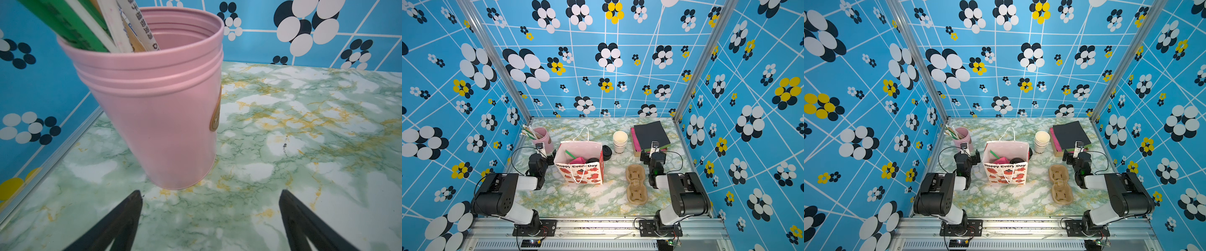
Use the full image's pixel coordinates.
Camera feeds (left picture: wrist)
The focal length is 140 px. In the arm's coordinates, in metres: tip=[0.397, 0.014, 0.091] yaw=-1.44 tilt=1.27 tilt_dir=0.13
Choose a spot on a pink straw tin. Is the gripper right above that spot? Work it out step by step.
Pink straw tin: at (165, 121)
Going straight down, the gripper lands at: (208, 225)
Gap right in the image: about -0.029 m
Gap up in the image: about 0.034 m
Image right, in the arm's axes = (cos(yaw), sin(yaw)) = (cos(-1.44), sin(-1.44)) = (0.130, -0.991)
Image up, in the arm's axes = (-sin(yaw), cos(yaw)) = (0.991, 0.130)
Move = gap right * image right + gap up * image up = -0.029 * (0.130, -0.991) + 0.034 * (0.991, 0.130) = (0.030, 0.033) m
New position = tip + move = (0.397, 0.014) + (0.030, 0.033) = (0.427, 0.047) m
Distance to move = sqrt(0.030^2 + 0.033^2) = 0.045 m
Lined up (within 0.02 m)? 0.045 >= 0.02, so no
